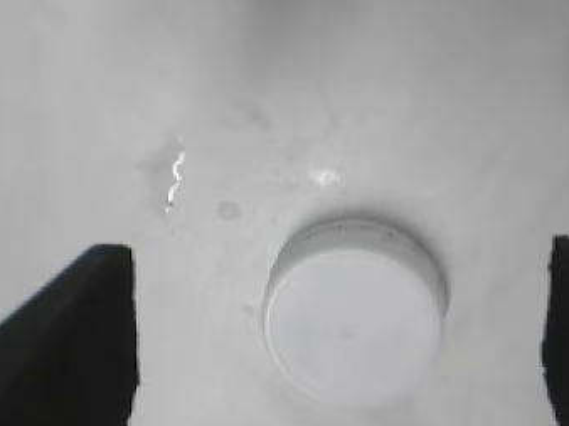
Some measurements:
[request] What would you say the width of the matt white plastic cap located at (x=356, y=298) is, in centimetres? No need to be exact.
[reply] 4 centimetres.
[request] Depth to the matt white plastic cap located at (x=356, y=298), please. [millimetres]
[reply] 176 millimetres.
